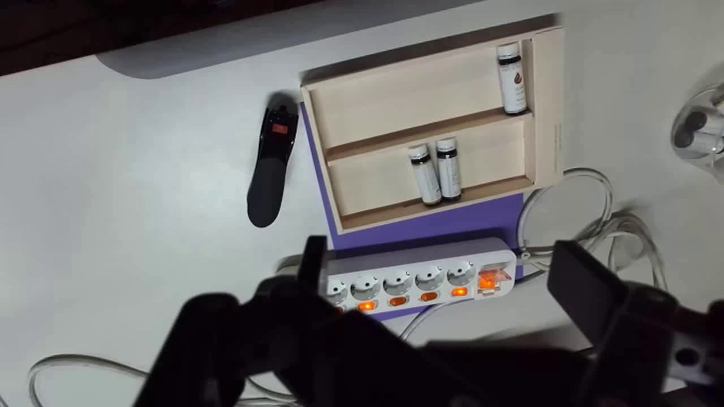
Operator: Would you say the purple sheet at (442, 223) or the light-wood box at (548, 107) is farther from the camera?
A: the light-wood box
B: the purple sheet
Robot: B: the purple sheet
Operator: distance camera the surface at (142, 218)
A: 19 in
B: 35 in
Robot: A: 19 in
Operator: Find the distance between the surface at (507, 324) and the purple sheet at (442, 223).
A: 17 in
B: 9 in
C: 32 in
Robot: B: 9 in
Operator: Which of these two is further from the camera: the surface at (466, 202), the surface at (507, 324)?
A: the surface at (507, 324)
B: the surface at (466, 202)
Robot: A: the surface at (507, 324)
